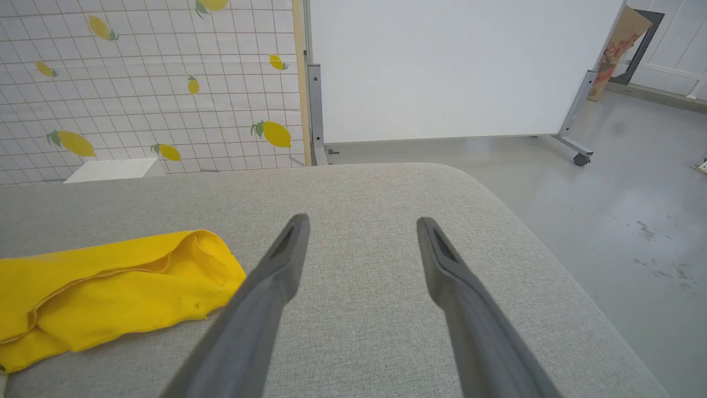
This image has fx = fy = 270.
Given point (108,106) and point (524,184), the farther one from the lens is point (524,184).
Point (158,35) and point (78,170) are 19 inches apart.
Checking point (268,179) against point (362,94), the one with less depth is point (268,179).
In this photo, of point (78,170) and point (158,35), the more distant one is point (78,170).
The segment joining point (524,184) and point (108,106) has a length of 55 inches.
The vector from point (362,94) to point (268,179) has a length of 28 inches.
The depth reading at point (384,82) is 39 inches.
